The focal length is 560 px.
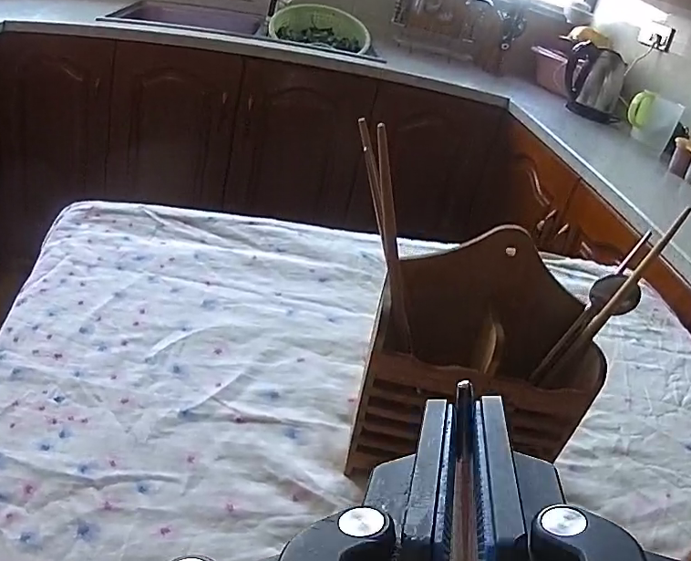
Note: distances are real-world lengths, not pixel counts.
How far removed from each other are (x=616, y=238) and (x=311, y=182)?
2.816ft

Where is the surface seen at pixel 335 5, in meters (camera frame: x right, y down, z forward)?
(-0.064, -0.926, 1.754)

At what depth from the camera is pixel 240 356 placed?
470 millimetres

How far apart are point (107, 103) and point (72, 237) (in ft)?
3.144

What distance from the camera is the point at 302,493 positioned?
0.366m

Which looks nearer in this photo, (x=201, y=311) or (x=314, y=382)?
(x=314, y=382)

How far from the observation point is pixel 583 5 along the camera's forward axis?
6.166 feet

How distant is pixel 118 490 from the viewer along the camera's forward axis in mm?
334

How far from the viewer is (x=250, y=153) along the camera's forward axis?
1.476 meters

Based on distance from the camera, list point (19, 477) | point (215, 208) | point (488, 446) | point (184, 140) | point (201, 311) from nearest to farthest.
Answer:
1. point (488, 446)
2. point (19, 477)
3. point (201, 311)
4. point (184, 140)
5. point (215, 208)

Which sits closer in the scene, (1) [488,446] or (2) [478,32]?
(1) [488,446]

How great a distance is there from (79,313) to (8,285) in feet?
4.253

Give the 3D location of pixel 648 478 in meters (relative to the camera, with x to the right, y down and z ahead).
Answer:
(0.259, 0.178, 0.422)

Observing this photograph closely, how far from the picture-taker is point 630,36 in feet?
5.672

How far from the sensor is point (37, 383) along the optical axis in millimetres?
390

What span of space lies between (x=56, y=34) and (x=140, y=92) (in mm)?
296

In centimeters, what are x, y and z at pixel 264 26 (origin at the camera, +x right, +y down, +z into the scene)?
(-27.0, -75.8, 158.2)

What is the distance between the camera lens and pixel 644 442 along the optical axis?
1.514 feet

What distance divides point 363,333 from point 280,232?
0.185 m

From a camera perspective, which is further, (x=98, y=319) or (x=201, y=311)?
(x=201, y=311)

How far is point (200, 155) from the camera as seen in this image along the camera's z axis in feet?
4.815

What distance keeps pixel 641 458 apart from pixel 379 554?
0.463 m

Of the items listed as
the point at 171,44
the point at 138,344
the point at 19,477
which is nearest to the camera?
the point at 19,477
